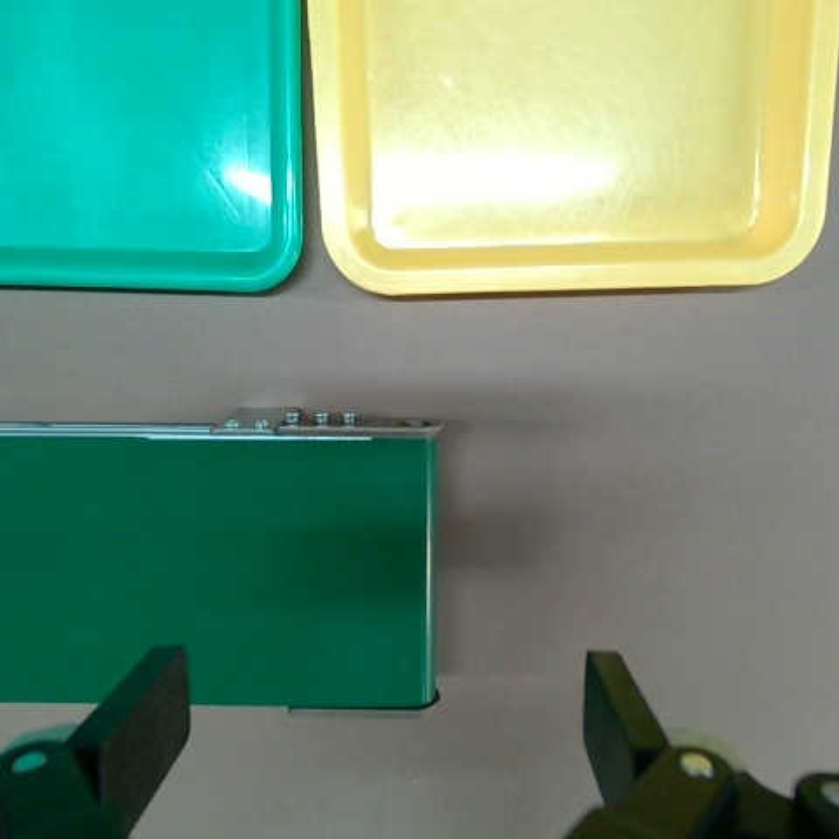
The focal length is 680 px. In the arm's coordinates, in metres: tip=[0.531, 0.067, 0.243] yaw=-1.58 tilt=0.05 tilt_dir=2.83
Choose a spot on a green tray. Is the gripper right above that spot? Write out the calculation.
Green tray: pixel (86, 270)
Spot straight below the gripper: (418, 480)
Offset right in the picture ≈ -0.181 m
Offset up in the picture ≈ 0.109 m
Picture right, in the arm's axes = (cos(yaw), sin(yaw)) = (cos(-1.58), sin(-1.58)) = (-0.009, -1.000)
Picture up, in the arm's axes = (-sin(yaw), cos(yaw)) = (1.000, -0.009)
Move = offset right × picture right + offset up × picture up = -0.181 × (-0.009, -1.000) + 0.109 × (1.000, -0.009) = (0.111, 0.180) m
Goal = tip + move = (0.531, 0.067) + (0.111, 0.180) = (0.642, 0.247) m
Distance to move = √(0.111² + 0.180²) = 0.211 m
Lined up (within 0.02 m)? 0.211 ≥ 0.02, so no
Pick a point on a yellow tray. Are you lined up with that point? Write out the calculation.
Yellow tray: pixel (574, 270)
Spot straight below the gripper: (418, 480)
Offset right in the picture ≈ 0.084 m
Offset up in the picture ≈ 0.106 m
Picture right, in the arm's axes = (cos(yaw), sin(yaw)) = (cos(-1.58), sin(-1.58)) = (-0.009, -1.000)
Picture up, in the arm's axes = (-sin(yaw), cos(yaw)) = (1.000, -0.009)
Move = offset right × picture right + offset up × picture up = 0.084 × (-0.009, -1.000) + 0.106 × (1.000, -0.009) = (0.105, -0.085) m
Goal = tip + move = (0.531, 0.067) + (0.105, -0.085) = (0.636, -0.018) m
Distance to move = √(0.105² + (-0.085)²) = 0.135 m
Lined up (within 0.02 m)? 0.135 ≥ 0.02, so no
